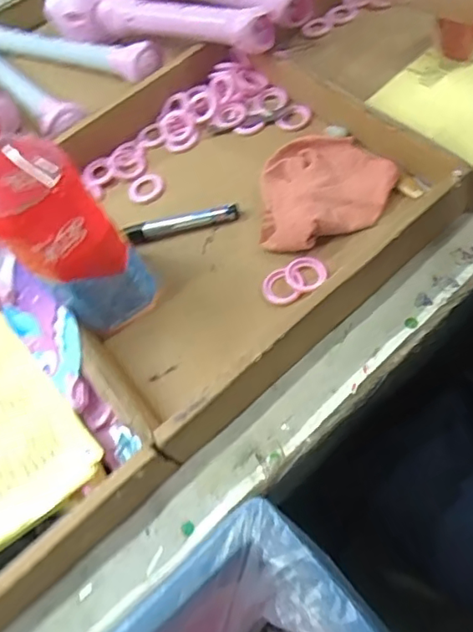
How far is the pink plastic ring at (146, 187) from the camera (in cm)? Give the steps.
Endpoints: (128, 188), (164, 188)
Real size ≈ 4.0 cm
Size in the image = 164 − 128 = 36 px
Focal length ≈ 540 px
Depth = focal length × real size / size in the image = 540 × 4.0 / 36 = 60.0 cm
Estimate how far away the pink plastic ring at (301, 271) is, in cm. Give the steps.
Endpoints: (285, 274), (328, 274)
Real size ≈ 3.9 cm
Size in the image = 328 − 285 = 43 px
Depth = focal length × real size / size in the image = 540 × 3.9 / 43 = 49.0 cm
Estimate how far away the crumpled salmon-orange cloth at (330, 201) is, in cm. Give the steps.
Endpoints: (260, 185), (397, 185)
Real size ≈ 13.7 cm
Size in the image = 397 − 260 = 137 px
Depth = focal length × real size / size in the image = 540 × 13.7 / 137 = 54.0 cm
